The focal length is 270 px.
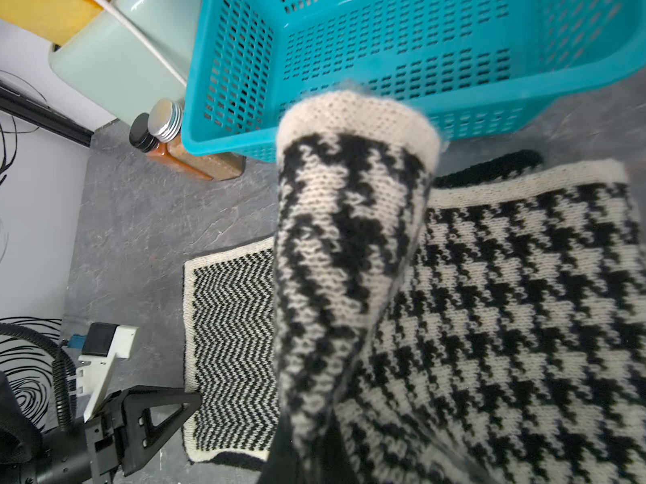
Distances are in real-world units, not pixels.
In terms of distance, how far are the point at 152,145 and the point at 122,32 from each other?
0.363 feet

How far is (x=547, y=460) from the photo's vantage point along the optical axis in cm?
18.9

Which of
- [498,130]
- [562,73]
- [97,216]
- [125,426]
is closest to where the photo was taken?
[562,73]

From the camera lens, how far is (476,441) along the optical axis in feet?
0.64

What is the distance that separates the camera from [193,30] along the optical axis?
31.0cm

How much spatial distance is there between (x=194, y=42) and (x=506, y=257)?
0.37 metres

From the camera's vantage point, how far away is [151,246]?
0.43 metres

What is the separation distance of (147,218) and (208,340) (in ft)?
0.80

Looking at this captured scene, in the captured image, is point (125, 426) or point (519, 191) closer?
point (519, 191)

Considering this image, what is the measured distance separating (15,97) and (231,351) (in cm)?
68.0

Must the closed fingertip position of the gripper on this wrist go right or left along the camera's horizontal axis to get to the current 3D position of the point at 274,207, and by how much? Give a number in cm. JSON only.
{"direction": "left", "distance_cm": 5.8}

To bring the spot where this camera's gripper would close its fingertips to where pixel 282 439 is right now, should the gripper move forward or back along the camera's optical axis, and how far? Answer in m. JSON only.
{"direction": "back", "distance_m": 0.028}

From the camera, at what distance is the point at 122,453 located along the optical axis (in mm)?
260

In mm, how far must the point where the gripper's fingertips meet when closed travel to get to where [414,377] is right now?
155

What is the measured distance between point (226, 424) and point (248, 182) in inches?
11.11

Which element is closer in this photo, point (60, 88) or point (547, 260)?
point (547, 260)

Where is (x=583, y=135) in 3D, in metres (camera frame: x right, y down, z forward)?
(0.207, -0.080, 0.229)

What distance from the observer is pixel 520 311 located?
8.11 inches

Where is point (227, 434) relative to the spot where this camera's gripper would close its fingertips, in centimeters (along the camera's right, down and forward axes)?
(-10.6, 15.8, 21.2)

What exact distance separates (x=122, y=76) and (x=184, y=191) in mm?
157

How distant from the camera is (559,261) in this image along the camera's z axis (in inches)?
8.08

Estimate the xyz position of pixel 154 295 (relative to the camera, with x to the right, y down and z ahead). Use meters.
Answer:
(-0.266, 0.078, 0.409)

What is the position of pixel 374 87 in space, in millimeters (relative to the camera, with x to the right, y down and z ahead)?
(57, -164, 311)

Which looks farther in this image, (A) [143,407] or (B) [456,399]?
(A) [143,407]

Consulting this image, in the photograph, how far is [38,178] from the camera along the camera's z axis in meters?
0.55

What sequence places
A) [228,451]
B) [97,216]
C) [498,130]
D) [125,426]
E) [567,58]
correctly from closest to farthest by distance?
[567,58] → [498,130] → [125,426] → [228,451] → [97,216]

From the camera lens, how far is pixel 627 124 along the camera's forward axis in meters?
0.22
